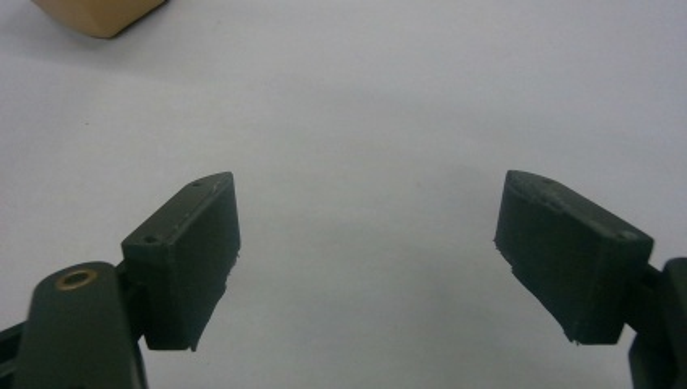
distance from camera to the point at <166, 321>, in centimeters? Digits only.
6.8
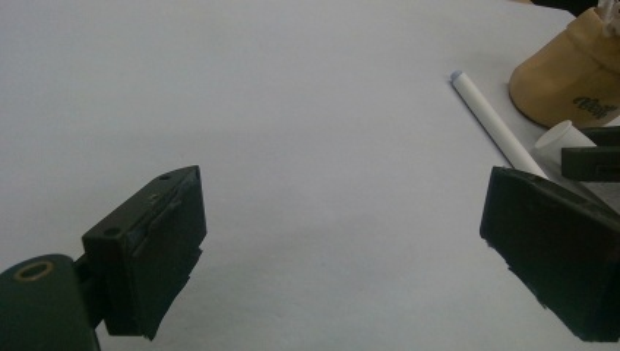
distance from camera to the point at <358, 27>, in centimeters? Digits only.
28.6
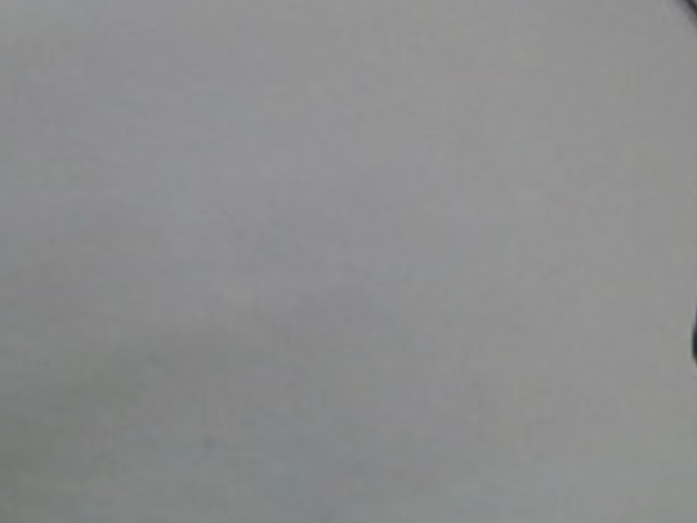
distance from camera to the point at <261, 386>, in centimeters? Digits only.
15.1
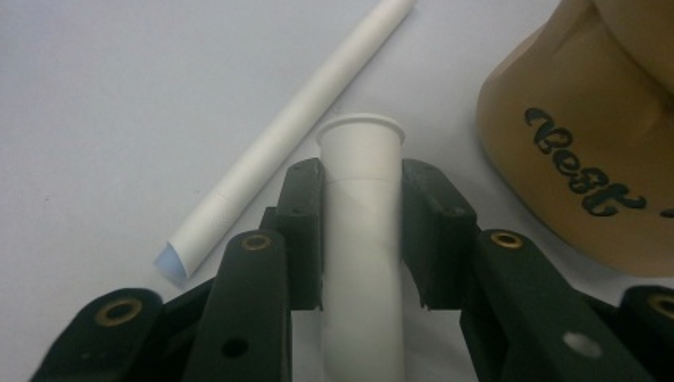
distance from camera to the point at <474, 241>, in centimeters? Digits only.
7.1
